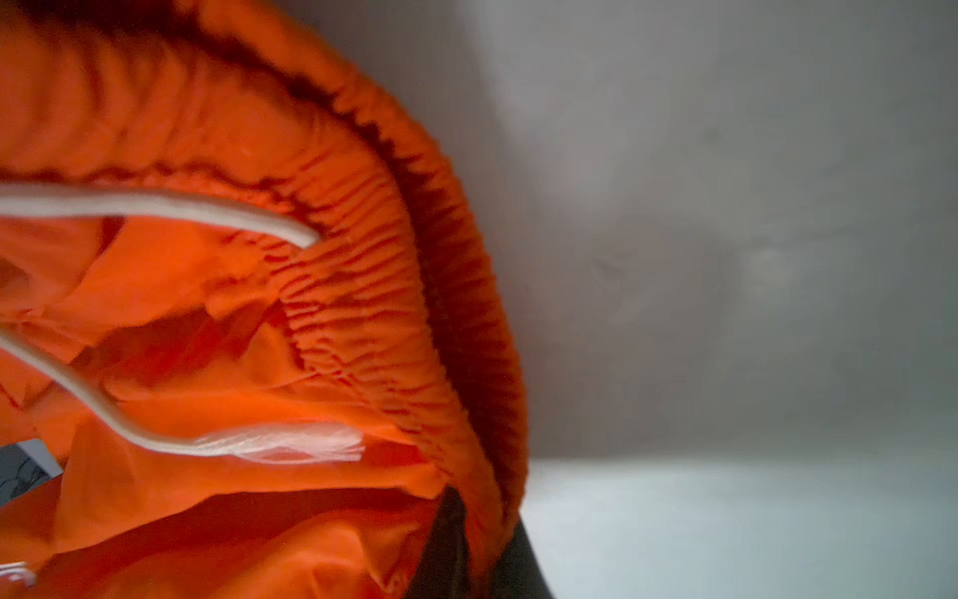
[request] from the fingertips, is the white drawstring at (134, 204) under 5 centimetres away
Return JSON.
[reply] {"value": false}
